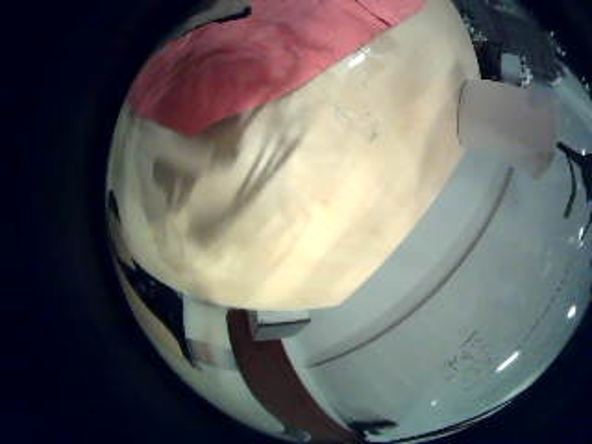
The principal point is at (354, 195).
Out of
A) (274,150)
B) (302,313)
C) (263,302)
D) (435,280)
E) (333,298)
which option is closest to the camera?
(274,150)

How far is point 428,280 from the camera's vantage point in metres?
0.586

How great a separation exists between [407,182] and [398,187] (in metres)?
0.022

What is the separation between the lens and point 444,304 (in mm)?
481

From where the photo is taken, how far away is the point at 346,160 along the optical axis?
14.5 centimetres

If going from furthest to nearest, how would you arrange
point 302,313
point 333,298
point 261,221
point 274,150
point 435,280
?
point 302,313 > point 435,280 > point 333,298 > point 261,221 > point 274,150

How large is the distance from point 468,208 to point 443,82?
673 mm

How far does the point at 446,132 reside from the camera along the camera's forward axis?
221 millimetres

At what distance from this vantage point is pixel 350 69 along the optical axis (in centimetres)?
9.9

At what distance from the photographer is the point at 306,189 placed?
0.447ft

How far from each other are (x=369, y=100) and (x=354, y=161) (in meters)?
0.067

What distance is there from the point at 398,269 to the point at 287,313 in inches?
32.23

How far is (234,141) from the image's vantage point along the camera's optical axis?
0.267 feet

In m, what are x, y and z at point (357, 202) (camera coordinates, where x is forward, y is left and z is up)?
(0.183, -0.004, -0.009)

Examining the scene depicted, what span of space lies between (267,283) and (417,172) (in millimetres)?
302

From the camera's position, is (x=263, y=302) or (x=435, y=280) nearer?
(x=263, y=302)

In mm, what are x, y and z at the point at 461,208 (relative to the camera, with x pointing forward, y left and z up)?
(617, -559, -66)

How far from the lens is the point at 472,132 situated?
0.681ft

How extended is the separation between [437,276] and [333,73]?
81.8cm

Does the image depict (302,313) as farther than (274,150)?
Yes

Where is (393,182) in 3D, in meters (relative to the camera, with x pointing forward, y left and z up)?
(0.201, -0.056, 0.020)

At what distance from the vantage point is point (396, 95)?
135mm

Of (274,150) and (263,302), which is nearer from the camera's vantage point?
(274,150)
